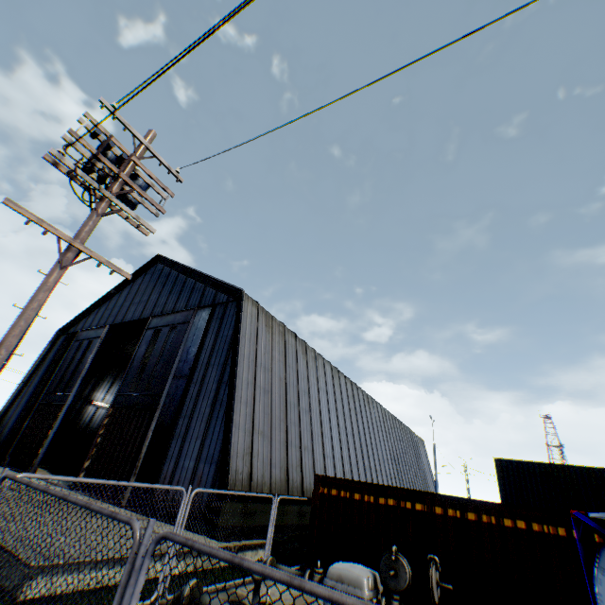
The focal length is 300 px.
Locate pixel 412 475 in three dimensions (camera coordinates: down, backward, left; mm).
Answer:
(21056, -36719, -13368)

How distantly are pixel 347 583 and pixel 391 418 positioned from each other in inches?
1347

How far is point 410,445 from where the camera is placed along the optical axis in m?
41.2

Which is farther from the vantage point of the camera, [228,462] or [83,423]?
[83,423]

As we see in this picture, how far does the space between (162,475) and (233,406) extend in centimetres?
474

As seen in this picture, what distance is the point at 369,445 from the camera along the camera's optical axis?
26.8 m

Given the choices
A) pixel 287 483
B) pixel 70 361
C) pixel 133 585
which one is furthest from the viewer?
pixel 70 361

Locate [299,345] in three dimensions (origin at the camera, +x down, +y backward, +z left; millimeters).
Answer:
(3019, -21234, 232)

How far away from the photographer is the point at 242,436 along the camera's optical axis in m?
13.2

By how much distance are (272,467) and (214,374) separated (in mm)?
5256

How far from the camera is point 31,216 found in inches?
211

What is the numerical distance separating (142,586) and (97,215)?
21.1ft

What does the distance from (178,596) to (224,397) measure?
1024 cm

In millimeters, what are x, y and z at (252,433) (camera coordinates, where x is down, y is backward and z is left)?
(5941, -13727, 2252)

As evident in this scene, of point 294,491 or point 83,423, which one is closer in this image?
point 294,491

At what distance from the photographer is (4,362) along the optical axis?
484 cm

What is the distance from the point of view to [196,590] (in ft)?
13.7

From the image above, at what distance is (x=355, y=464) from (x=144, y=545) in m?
23.2

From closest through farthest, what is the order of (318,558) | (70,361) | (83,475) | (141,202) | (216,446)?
1. (141,202)
2. (318,558)
3. (216,446)
4. (83,475)
5. (70,361)

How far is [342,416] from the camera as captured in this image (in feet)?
78.1

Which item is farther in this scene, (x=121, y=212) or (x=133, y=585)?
(x=121, y=212)

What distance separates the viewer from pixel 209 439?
1347 cm

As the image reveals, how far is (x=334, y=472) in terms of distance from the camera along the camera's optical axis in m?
19.4
